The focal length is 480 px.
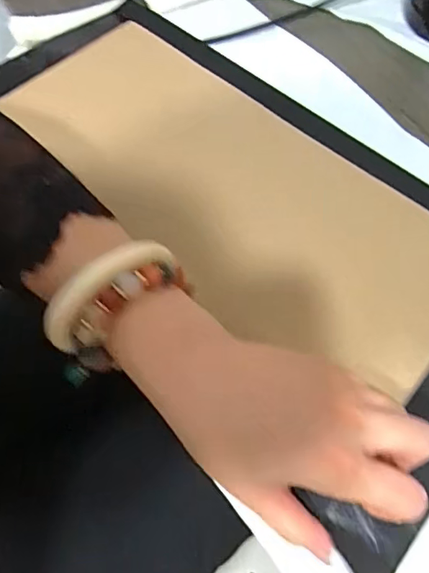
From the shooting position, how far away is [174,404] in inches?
9.44

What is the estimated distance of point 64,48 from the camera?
451 mm

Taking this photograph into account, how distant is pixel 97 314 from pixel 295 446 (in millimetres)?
114

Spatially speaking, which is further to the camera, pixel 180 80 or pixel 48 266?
pixel 180 80

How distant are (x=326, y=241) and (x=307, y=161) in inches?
2.94

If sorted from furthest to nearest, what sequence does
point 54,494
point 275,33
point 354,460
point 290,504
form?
point 275,33
point 54,494
point 290,504
point 354,460

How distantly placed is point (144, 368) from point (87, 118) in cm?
25.4

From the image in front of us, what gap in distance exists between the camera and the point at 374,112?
411 mm

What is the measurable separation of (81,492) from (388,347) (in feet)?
0.93

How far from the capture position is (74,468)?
1.408ft

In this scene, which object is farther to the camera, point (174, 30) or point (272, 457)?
point (174, 30)

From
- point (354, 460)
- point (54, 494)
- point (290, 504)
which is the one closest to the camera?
point (354, 460)

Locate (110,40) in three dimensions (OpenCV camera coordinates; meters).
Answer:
(-0.099, -0.238, 0.453)

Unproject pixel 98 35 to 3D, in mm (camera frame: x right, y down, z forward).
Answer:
(-113, -246, 461)

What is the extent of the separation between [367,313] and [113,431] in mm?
255

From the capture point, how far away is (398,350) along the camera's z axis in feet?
1.02

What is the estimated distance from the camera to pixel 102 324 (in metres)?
0.24

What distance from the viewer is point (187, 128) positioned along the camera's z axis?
393 mm

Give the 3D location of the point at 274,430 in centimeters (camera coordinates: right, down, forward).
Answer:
(2.9, 6.7, 23.1)

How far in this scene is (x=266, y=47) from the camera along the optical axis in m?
0.46

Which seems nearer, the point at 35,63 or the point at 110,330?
the point at 110,330

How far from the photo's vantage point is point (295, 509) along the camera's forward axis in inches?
10.14

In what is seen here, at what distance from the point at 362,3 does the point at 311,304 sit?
1.242ft
